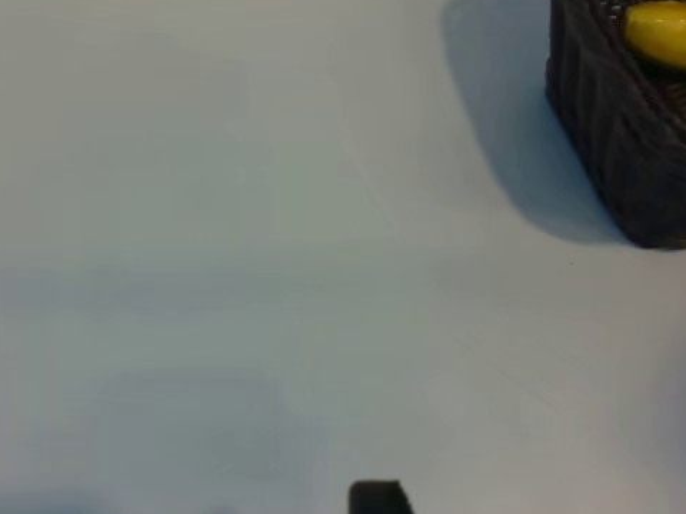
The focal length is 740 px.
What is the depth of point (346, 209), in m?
0.359
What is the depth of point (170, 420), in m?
0.295
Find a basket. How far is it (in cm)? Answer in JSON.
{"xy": [618, 144], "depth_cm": 33.3}
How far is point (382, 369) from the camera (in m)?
0.313
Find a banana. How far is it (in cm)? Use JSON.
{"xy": [666, 32], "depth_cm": 38.2}
